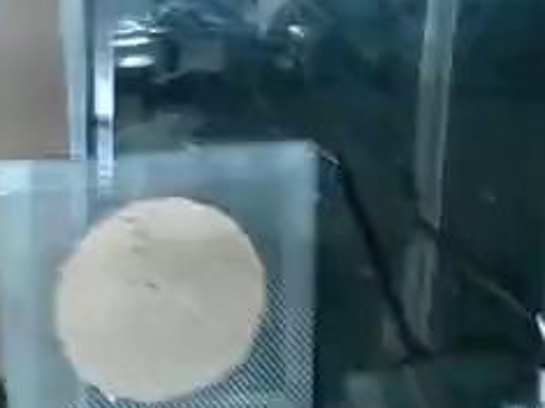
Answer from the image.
Let me know whether the round tan disc at (161, 295) exceeds 2 inches in width.
Answer:
Yes
